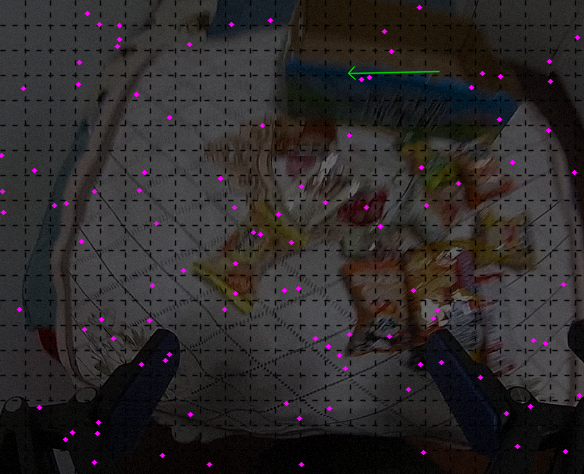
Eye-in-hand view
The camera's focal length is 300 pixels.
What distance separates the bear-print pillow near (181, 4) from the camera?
The camera is 101.4 cm from the bear-print pillow near (181, 4).

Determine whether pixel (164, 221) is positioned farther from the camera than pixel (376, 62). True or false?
false

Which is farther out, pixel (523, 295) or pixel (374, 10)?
Pixel (374, 10) lies farther out.

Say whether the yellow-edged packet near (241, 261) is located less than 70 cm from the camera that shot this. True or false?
true

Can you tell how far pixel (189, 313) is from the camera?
Depth: 33.1 cm.

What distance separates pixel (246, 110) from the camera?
About 38.6 cm.

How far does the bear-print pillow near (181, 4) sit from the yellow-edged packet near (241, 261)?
137.7 cm or so.

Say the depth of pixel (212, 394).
31.7 cm, roughly.

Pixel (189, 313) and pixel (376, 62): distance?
It's about 48.2 cm.

